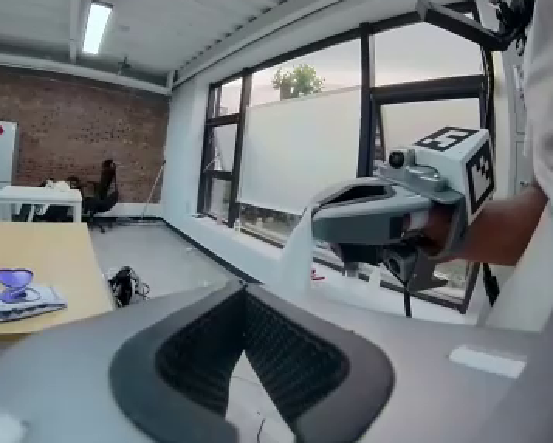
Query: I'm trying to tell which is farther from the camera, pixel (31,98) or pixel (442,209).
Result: pixel (31,98)
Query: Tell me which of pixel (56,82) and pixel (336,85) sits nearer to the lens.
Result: pixel (336,85)
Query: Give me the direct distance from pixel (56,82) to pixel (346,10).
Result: roughly 4.46 m
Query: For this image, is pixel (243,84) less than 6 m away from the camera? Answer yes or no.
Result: yes
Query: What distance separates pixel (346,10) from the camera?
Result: roughly 1.49 m
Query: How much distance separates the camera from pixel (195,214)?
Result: roughly 3.82 m
